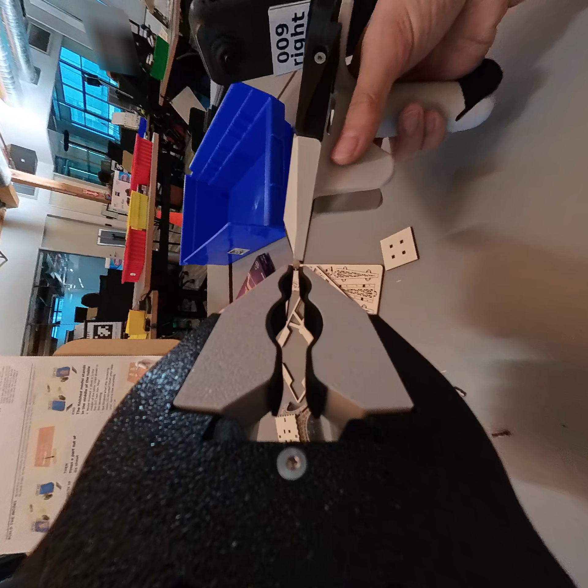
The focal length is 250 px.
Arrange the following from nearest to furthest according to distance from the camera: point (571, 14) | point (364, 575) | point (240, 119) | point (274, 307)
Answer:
point (364, 575)
point (274, 307)
point (571, 14)
point (240, 119)

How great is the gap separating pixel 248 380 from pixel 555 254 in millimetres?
197

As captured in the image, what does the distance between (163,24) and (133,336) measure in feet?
10.55

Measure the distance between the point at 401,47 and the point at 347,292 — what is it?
0.651 feet

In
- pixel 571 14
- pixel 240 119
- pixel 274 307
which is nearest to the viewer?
pixel 274 307

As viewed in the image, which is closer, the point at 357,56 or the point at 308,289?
the point at 308,289

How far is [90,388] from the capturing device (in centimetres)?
41.4

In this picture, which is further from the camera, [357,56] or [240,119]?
[240,119]

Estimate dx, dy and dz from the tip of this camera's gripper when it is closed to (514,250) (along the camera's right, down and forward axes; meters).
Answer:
(0.149, -0.015, 0.014)

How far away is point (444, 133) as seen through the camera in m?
0.16

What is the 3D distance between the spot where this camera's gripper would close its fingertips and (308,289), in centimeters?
4.1

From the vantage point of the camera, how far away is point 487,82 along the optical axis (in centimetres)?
14.6

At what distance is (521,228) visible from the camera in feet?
0.54

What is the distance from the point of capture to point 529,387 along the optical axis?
0.509 ft

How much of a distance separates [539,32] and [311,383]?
0.896 ft

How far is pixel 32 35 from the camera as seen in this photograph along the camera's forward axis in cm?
488.3

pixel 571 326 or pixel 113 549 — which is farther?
pixel 571 326

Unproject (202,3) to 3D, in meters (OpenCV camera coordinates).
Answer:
(-0.057, -0.180, 0.153)

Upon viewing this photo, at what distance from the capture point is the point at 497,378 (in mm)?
168

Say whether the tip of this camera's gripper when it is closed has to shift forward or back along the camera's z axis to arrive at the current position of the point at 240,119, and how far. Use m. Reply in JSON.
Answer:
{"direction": "forward", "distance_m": 0.249}

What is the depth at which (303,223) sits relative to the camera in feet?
0.46

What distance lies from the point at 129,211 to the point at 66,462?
68.76 inches

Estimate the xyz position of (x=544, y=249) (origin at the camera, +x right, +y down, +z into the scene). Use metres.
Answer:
(0.157, -0.028, 0.155)

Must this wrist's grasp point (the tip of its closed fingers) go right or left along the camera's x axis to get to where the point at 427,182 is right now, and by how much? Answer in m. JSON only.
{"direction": "right", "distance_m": 0.118}

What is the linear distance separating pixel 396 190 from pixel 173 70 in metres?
3.42

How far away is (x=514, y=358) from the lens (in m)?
0.16

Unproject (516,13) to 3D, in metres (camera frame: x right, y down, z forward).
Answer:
(0.158, -0.200, 0.176)
